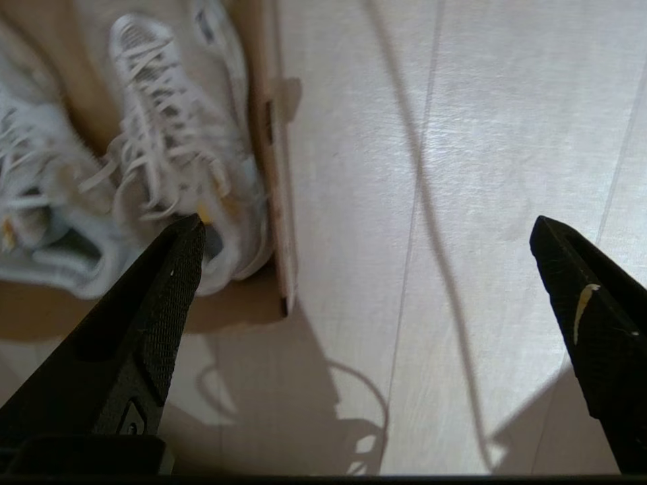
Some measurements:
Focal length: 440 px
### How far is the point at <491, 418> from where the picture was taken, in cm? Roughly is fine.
53 cm.

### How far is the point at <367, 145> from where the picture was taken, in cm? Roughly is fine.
42 cm.

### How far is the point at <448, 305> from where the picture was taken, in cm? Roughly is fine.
48 cm.

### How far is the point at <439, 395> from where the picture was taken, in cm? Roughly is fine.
52 cm.

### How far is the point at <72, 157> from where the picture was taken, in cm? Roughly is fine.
32 cm.

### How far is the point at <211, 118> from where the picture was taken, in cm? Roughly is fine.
34 cm.

